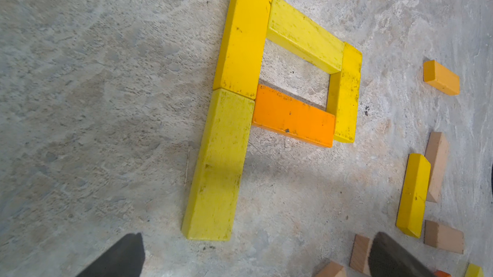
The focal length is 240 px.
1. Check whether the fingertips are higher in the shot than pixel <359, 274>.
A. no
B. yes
B
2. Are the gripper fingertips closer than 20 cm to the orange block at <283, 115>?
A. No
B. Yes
B
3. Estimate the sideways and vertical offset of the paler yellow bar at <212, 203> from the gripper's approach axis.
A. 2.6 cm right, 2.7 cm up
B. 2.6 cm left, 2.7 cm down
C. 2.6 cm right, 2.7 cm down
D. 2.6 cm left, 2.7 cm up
B
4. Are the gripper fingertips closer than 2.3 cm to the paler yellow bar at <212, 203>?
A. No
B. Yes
A
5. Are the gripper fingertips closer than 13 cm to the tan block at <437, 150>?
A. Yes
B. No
B
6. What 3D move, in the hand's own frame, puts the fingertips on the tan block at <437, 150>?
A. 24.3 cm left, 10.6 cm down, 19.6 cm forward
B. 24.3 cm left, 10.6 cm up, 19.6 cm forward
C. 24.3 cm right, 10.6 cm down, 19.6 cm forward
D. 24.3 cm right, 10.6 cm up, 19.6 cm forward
C
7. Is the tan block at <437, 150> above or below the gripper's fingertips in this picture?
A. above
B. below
A
